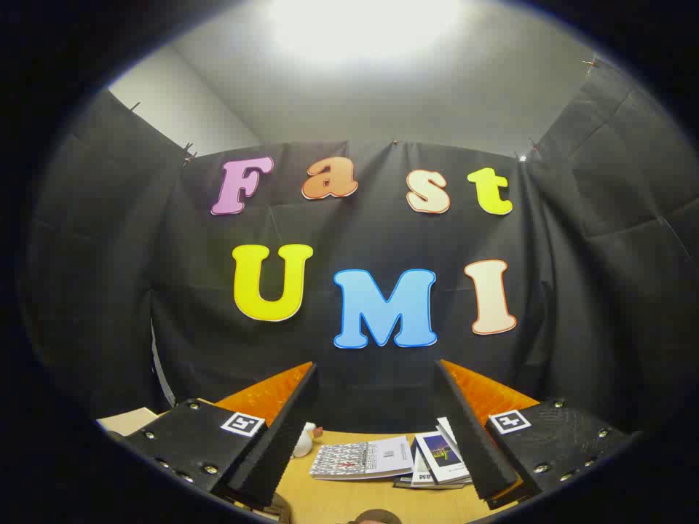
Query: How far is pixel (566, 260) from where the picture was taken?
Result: I'd estimate 657 millimetres.
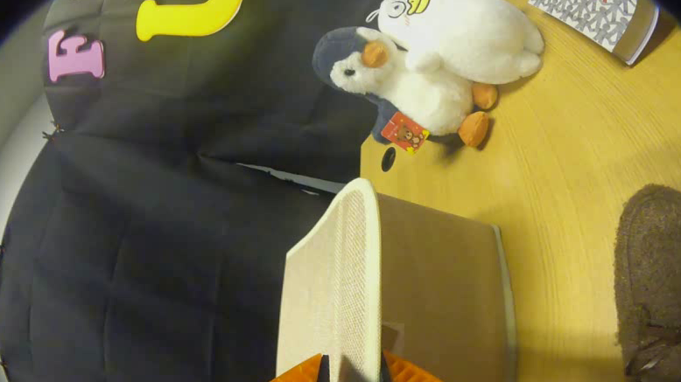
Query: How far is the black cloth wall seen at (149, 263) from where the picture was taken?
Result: I'd estimate 764 millimetres.
